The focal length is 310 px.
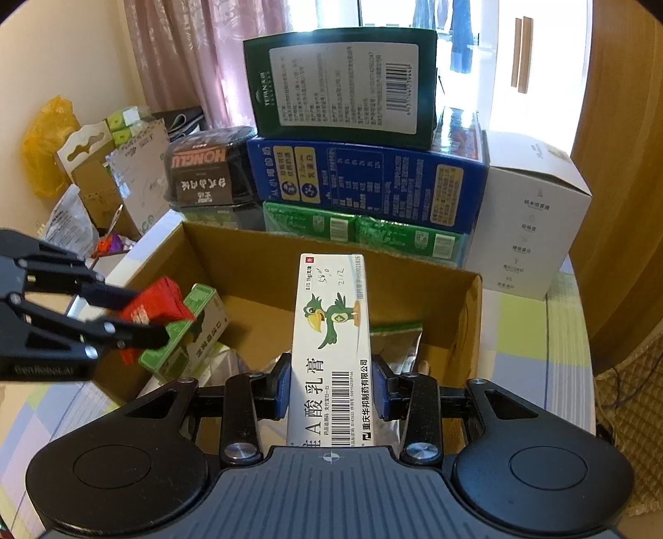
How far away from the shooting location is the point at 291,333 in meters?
0.377

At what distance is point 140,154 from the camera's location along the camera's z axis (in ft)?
3.244

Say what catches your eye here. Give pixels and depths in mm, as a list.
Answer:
- green pack [195, 328]: 308 mm
- sachet [156, 301]: 187 mm
- white ointment carton [332, 332]: 141 mm

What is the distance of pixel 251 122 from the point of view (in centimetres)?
135.7

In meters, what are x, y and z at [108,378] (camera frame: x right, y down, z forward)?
(-0.217, 0.089, 0.237)

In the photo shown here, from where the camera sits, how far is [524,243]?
12.65 inches

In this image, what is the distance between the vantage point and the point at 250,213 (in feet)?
1.481

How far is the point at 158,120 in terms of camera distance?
1.046 meters

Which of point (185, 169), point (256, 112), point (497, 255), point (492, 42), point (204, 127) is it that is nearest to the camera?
point (256, 112)

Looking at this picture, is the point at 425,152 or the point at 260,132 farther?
the point at 260,132

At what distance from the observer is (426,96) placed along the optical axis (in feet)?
0.775

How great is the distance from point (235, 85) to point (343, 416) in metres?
1.576

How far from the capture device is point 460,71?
130.3 centimetres

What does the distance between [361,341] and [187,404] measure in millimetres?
84

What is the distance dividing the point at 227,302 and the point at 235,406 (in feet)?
1.190

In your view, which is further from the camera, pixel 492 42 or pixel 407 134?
pixel 492 42

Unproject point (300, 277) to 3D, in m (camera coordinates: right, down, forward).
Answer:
(-0.016, -0.005, 0.161)

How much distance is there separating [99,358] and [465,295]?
0.283 meters
